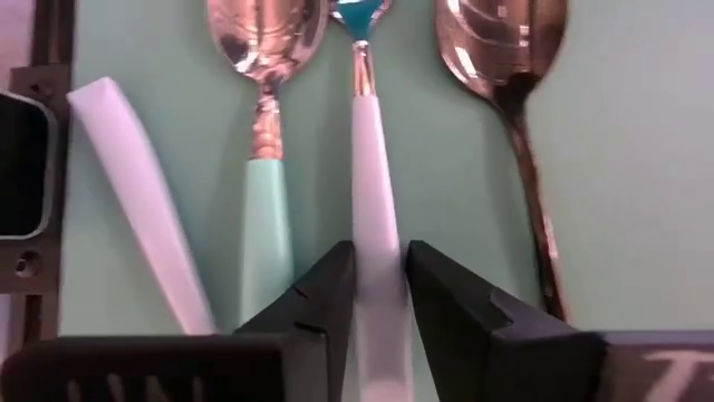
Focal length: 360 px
Taking depth into account, what's the distance between the surface at (582, 193) and the surface at (479, 162)?
[A] 3.2cm [B] 4.8cm
[A]
From the camera, how far is the surface at (309, 88)?
[A] 24.0cm [B] 11.8cm
[B]
Tell me the distance between the surface at (575, 99) and the surface at (215, 105).
[A] 11.4cm [B] 7.6cm [C] 25.9cm [D] 17.2cm
[A]
does the camera sit more than 8cm from the surface at (215, 105)
[A] No [B] Yes
[B]
What's the depth to the surface at (582, 193)?
[A] 18.8cm [B] 10.8cm
[B]
Tell me if the surface at (654, 295) is beyond 20cm from the camera.
[A] Yes [B] No
[B]
